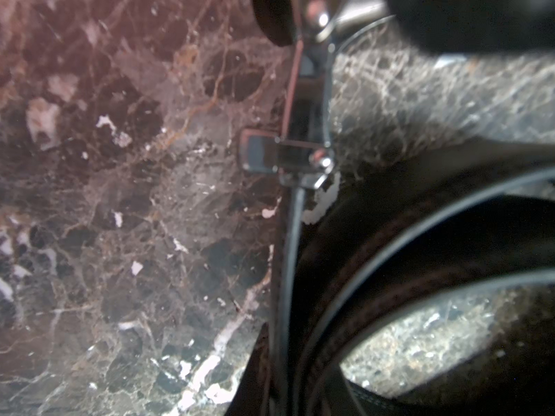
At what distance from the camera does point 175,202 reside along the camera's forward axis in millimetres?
89

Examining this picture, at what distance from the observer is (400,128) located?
0.237 feet

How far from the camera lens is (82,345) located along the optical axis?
0.12 metres

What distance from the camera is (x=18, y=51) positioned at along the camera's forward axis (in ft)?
0.26

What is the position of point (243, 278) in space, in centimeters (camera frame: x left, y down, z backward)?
(1.3, 2.6, -9.6)

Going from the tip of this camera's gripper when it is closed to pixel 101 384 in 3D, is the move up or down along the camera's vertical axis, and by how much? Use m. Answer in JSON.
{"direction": "down", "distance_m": 0.034}

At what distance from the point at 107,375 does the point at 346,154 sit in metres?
0.15

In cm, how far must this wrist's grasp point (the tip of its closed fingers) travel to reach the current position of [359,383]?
4.2

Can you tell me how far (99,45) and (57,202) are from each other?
0.06 metres

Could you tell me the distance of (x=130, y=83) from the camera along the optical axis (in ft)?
0.26

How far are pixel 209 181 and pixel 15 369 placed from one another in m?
0.14

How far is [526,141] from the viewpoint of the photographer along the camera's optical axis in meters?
0.07

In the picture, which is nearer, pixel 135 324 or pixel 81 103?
pixel 81 103

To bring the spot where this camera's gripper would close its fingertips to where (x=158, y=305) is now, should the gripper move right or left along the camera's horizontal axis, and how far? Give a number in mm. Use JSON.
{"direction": "left", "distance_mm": 57}

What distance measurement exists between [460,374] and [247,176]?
0.393 ft

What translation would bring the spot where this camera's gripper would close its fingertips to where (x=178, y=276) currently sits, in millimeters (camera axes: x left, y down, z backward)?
(47, -22, -3)

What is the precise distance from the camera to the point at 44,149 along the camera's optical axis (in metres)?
0.09

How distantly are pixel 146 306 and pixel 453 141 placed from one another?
13.2 centimetres

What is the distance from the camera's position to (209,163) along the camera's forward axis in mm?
83

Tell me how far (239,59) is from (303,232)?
5.7 centimetres

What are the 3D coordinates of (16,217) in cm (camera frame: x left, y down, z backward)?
(10.3, 0.3, -10.0)

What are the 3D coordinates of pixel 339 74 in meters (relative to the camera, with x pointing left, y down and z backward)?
(-0.019, -0.038, -0.070)

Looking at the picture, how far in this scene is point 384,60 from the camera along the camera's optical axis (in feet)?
0.22
